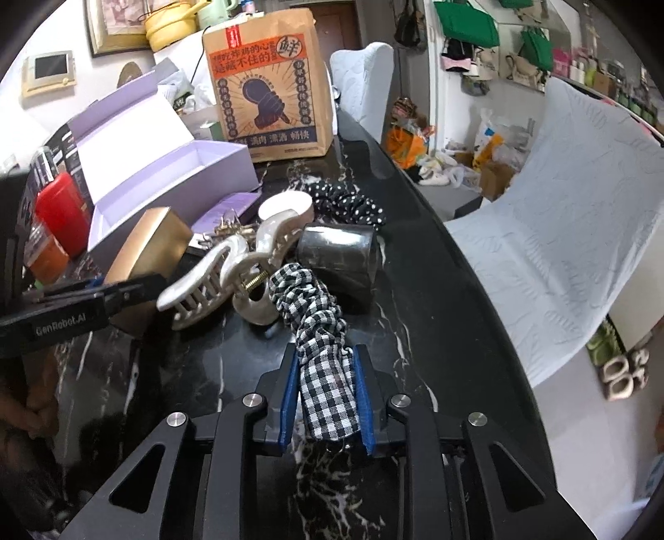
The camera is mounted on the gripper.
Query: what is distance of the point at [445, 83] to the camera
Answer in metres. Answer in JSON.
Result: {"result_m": 1.275}
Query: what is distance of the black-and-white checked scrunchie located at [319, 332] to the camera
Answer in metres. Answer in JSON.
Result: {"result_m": 0.114}
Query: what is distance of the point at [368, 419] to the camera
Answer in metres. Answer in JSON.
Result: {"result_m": 0.069}
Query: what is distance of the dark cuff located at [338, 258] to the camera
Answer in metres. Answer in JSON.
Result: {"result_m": 0.141}
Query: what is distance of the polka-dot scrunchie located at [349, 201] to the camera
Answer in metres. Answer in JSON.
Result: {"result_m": 0.207}
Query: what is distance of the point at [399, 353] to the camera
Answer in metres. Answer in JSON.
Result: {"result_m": 0.141}
